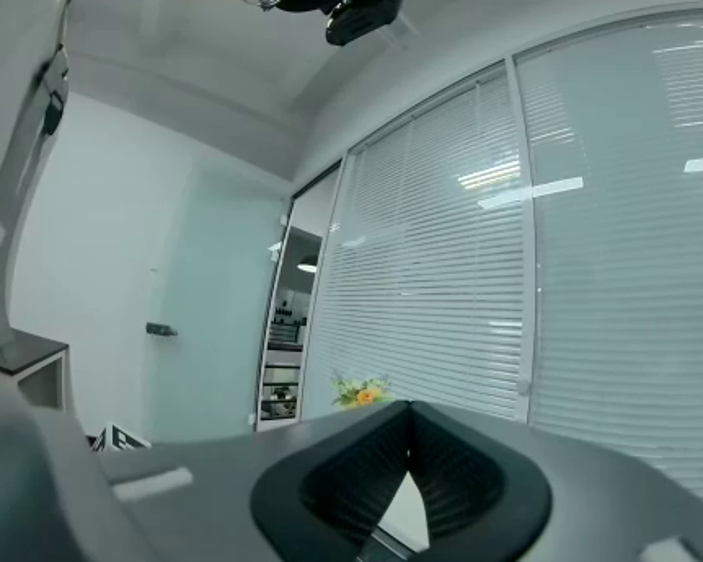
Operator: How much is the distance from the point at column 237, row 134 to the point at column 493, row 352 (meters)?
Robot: 2.625 meters
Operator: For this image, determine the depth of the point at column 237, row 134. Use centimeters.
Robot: 209.4 centimeters
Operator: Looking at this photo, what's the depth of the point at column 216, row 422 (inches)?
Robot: 70.5 inches
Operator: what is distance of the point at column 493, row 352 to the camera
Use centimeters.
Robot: 53.9 centimeters
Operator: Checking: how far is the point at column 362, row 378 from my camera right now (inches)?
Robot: 36.3 inches
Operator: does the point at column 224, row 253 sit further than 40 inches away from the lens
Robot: Yes
